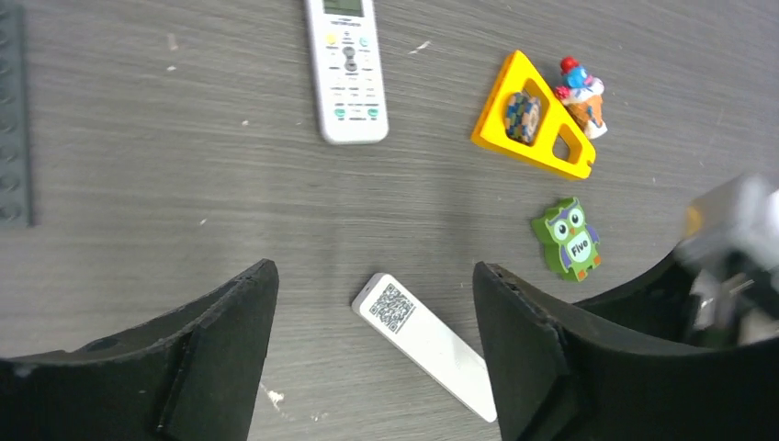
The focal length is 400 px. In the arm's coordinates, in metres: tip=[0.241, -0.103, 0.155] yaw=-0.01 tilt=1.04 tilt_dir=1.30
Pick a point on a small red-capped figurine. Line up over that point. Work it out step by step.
Small red-capped figurine: pixel (580, 92)
Spot straight below the gripper: (301, 269)
Gap right in the image: about 0.239 m
Gap up in the image: about 0.159 m
Image right, in the arm's axes = (cos(yaw), sin(yaw)) = (cos(-0.01), sin(-0.01)) = (1.000, -0.010)
Image up, in the arm's axes = (-sin(yaw), cos(yaw)) = (0.010, 1.000)
Move = gap right * image right + gap up * image up = 0.239 * (1.000, -0.010) + 0.159 * (0.010, 1.000) = (0.241, 0.157) m
Goal = tip + move = (0.241, -0.103) + (0.241, 0.157) = (0.482, 0.054) m
Length of the move = sqrt(0.241^2 + 0.157^2) = 0.288 m
Lined up to begin with (within 0.02 m)? 0.288 >= 0.02, so no
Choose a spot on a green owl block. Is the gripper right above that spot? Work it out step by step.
Green owl block: pixel (569, 238)
Spot straight below the gripper: (301, 269)
Gap right in the image: about 0.237 m
Gap up in the image: about 0.028 m
Image right, in the arm's axes = (cos(yaw), sin(yaw)) = (cos(-0.01), sin(-0.01)) = (1.000, -0.010)
Image up, in the arm's axes = (-sin(yaw), cos(yaw)) = (0.010, 1.000)
Move = gap right * image right + gap up * image up = 0.237 * (1.000, -0.010) + 0.028 * (0.010, 1.000) = (0.237, 0.026) m
Goal = tip + move = (0.241, -0.103) + (0.237, 0.026) = (0.478, -0.077) m
Length of the move = sqrt(0.237^2 + 0.026^2) = 0.238 m
Lined up (within 0.02 m)? 0.238 >= 0.02, so no
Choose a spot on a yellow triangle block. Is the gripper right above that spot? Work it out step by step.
Yellow triangle block: pixel (520, 78)
Spot straight below the gripper: (301, 269)
Gap right in the image: about 0.185 m
Gap up in the image: about 0.169 m
Image right, in the arm's axes = (cos(yaw), sin(yaw)) = (cos(-0.01), sin(-0.01)) = (1.000, -0.010)
Image up, in the arm's axes = (-sin(yaw), cos(yaw)) = (0.010, 1.000)
Move = gap right * image right + gap up * image up = 0.185 * (1.000, -0.010) + 0.169 * (0.010, 1.000) = (0.187, 0.167) m
Goal = tip + move = (0.241, -0.103) + (0.187, 0.167) = (0.428, 0.064) m
Length of the move = sqrt(0.187^2 + 0.167^2) = 0.251 m
Lined up (within 0.02 m)? 0.251 >= 0.02, so no
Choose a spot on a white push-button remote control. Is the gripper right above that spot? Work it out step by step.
White push-button remote control: pixel (342, 18)
Spot straight below the gripper: (301, 269)
Gap right in the image: about 0.018 m
Gap up in the image: about 0.179 m
Image right, in the arm's axes = (cos(yaw), sin(yaw)) = (cos(-0.01), sin(-0.01)) = (1.000, -0.010)
Image up, in the arm's axes = (-sin(yaw), cos(yaw)) = (0.010, 1.000)
Move = gap right * image right + gap up * image up = 0.018 * (1.000, -0.010) + 0.179 * (0.010, 1.000) = (0.020, 0.179) m
Goal = tip + move = (0.241, -0.103) + (0.020, 0.179) = (0.261, 0.076) m
Length of the move = sqrt(0.020^2 + 0.179^2) = 0.180 m
Lined up (within 0.02 m)? 0.180 >= 0.02, so no
